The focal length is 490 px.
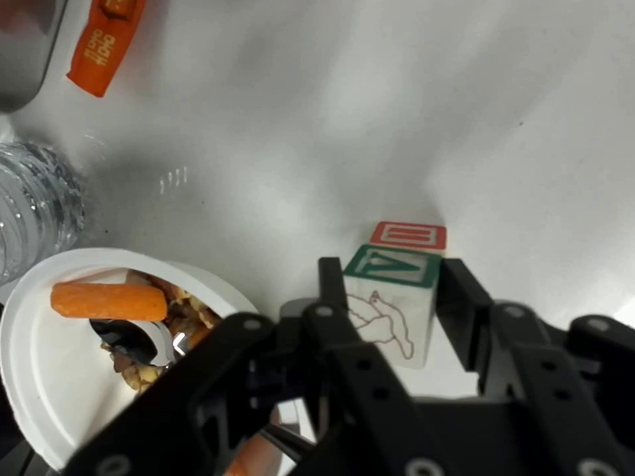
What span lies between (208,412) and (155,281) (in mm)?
160

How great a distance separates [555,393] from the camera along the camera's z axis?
0.297ft

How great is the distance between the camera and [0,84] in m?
0.212

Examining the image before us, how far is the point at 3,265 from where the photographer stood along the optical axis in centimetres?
20.4

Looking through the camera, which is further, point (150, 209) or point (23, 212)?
point (150, 209)

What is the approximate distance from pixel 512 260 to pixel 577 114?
61mm

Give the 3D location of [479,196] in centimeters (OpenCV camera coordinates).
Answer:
(6.6, -1.7, 20.3)

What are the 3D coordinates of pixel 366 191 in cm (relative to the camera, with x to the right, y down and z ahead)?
(2.1, -2.0, 21.4)

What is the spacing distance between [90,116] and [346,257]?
0.475 feet

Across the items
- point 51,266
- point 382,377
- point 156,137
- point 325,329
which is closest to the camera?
point 382,377

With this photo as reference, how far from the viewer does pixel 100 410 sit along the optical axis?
0.265 meters

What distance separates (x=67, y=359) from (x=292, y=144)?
0.166m

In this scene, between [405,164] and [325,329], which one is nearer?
[325,329]

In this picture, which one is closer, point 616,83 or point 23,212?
point 616,83

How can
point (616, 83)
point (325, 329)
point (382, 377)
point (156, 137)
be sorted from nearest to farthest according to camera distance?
point (382, 377)
point (325, 329)
point (616, 83)
point (156, 137)

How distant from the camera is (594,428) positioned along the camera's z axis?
0.259 ft

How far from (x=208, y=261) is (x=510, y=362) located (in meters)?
0.175

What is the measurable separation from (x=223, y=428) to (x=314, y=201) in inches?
5.34

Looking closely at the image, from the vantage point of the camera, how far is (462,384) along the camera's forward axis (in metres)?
0.231

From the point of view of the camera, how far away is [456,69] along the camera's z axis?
191 millimetres

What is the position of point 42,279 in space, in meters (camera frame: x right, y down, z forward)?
(-0.120, 0.018, 0.207)

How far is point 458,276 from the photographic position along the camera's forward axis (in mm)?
150

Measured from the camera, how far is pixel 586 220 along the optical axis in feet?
0.640
